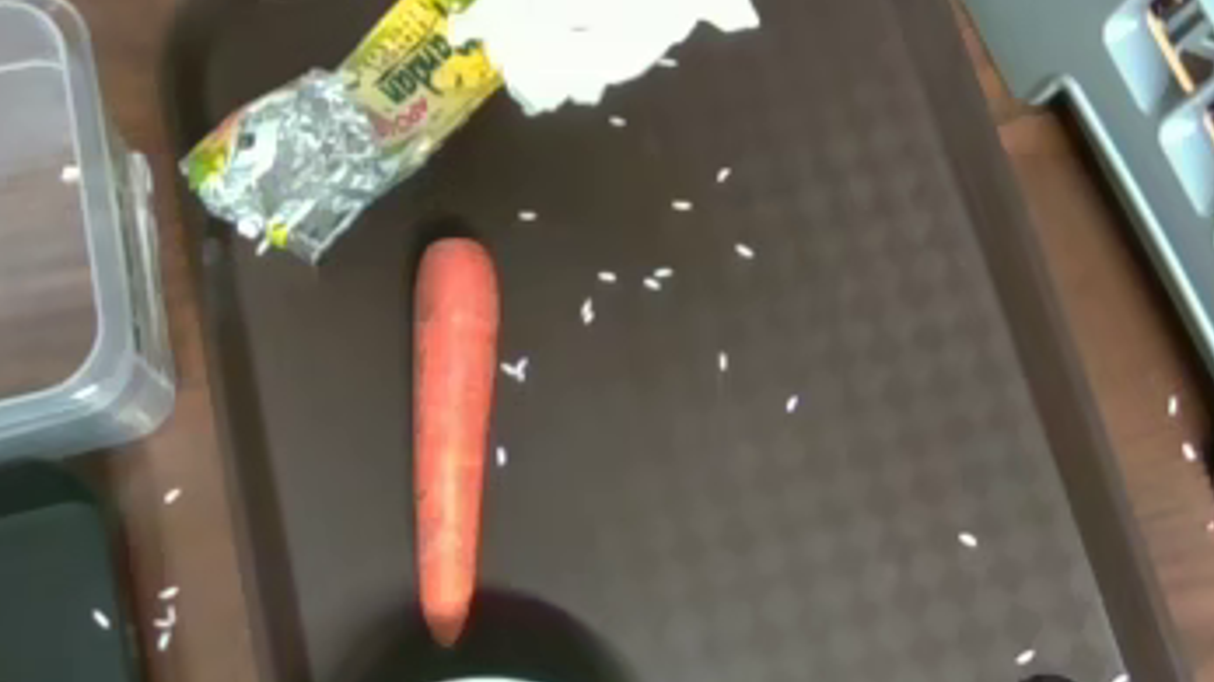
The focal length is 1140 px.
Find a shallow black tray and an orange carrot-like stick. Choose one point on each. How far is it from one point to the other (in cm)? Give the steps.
Shallow black tray: at (739, 585), depth ≈ 39.2 cm
Orange carrot-like stick: at (460, 306), depth ≈ 38.7 cm
Gap across the image ≈ 13.6 cm
Depth gap = 39.2 - 38.7 = 0.5 cm
Distance = √(gap across the image² + depth gap²) = √(13.6² + 0.5²) = 13.6 cm
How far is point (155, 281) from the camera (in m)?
0.400
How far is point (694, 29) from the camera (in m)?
0.445
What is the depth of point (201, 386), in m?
0.406
